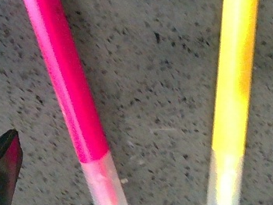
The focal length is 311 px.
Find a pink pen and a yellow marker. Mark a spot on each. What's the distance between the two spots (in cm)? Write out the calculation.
Pink pen: at (67, 106), depth ≈ 14.1 cm
Yellow marker: at (235, 75), depth ≈ 13.5 cm
Difference across the image ≈ 7.5 cm
Depth difference = 14.1 - 13.5 = 0.6 cm
Total distance = sqrt(difference across the image^2 + depth difference^2) = sqrt(7.5^2 + 0.6^2) = 7.5 cm
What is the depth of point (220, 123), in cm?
14.2
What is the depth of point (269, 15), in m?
0.150
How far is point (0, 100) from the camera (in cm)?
15.1
